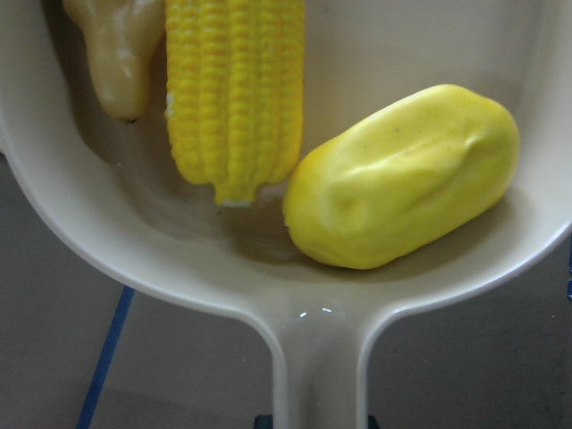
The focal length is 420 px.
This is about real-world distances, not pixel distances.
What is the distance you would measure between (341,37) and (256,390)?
280mm

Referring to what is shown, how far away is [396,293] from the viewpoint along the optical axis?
5.98 inches

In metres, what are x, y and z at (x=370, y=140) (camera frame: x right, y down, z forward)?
(0.029, -0.027, 0.145)

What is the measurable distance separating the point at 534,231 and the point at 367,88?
0.093 m

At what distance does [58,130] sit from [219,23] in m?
0.078

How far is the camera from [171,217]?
18.4 centimetres

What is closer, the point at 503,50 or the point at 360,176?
the point at 360,176

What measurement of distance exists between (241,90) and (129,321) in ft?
0.874

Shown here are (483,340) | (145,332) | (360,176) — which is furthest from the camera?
(483,340)

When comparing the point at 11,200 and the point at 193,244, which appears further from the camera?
the point at 11,200

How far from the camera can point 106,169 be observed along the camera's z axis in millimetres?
181

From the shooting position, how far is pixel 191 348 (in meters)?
0.350

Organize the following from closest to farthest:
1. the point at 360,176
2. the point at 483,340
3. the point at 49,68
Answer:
the point at 360,176 < the point at 49,68 < the point at 483,340

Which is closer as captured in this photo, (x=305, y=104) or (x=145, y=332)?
(x=305, y=104)

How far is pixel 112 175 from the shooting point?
0.593ft

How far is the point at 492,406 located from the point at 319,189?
12.75 inches

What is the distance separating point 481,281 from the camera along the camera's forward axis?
0.147 m

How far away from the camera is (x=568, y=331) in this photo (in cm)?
38.7

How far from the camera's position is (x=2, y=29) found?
0.494 feet

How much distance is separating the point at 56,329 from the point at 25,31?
10.31 inches

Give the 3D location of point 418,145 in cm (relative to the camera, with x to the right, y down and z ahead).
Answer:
(4.5, -2.5, 14.2)

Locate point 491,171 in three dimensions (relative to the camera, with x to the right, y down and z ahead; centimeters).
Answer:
(7.2, -1.6, 14.7)

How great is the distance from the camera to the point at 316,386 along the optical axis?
0.133m
